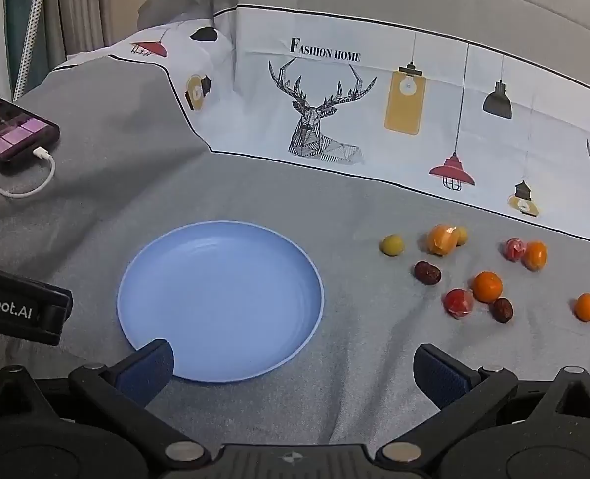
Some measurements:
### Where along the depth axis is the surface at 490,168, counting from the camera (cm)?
56.4 cm

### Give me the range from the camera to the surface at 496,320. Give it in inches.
14.3 in

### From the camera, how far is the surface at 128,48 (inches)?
19.6 in

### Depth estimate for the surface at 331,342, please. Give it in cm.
33.3 cm

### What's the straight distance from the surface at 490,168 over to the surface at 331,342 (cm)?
44.0 cm

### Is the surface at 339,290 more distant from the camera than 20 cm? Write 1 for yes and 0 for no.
1

